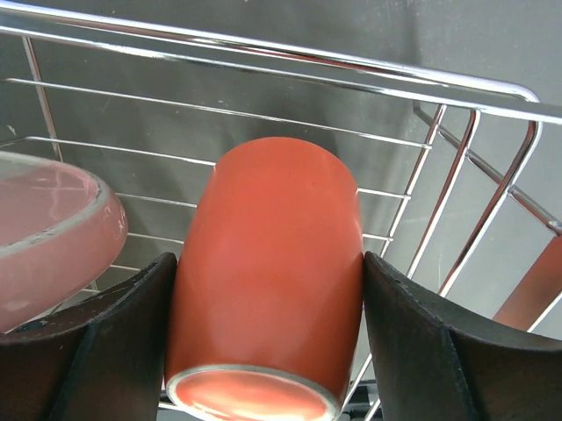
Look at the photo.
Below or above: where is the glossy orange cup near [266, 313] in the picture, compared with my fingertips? Below.
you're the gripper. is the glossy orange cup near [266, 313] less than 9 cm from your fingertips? Yes.
